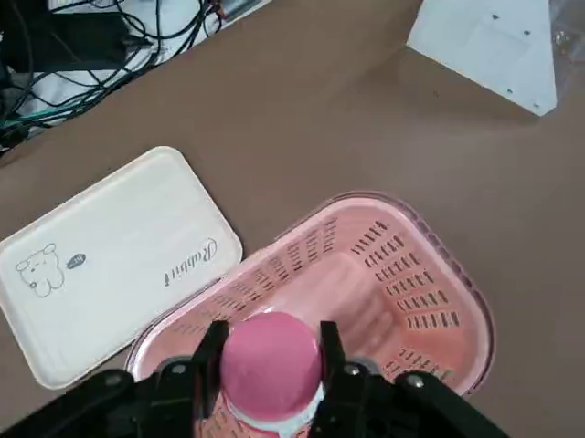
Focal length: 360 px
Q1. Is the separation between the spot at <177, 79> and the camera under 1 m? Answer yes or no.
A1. yes

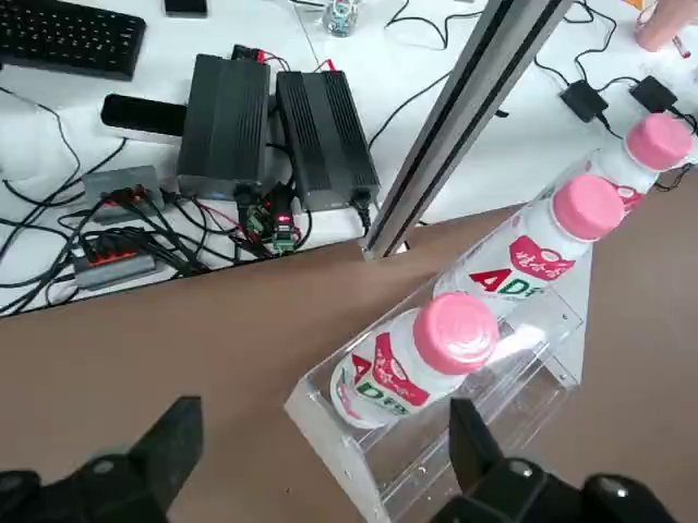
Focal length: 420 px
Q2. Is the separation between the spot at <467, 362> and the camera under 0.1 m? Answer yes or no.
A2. no

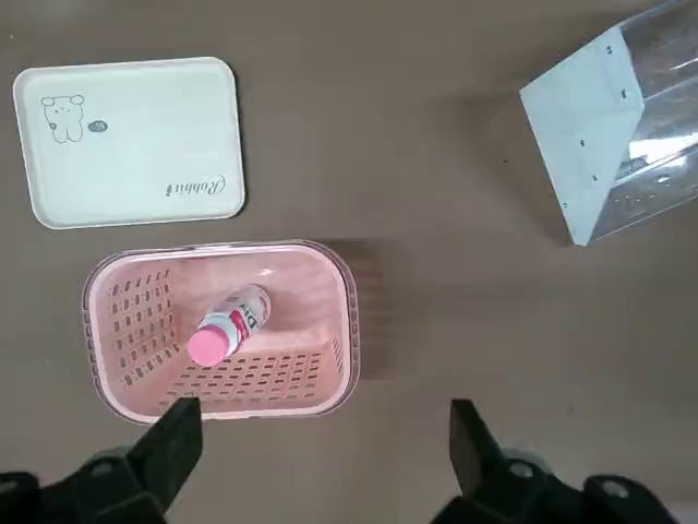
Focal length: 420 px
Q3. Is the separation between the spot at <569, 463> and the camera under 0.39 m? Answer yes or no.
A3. no

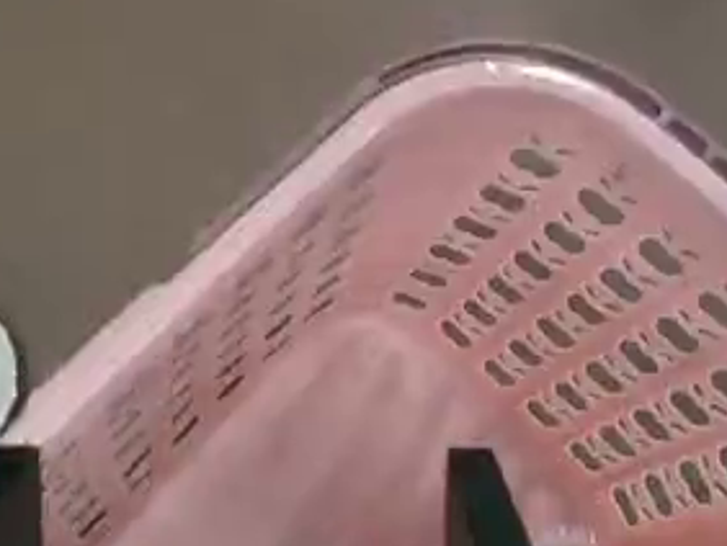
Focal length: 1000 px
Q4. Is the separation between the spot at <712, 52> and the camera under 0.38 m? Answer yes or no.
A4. no

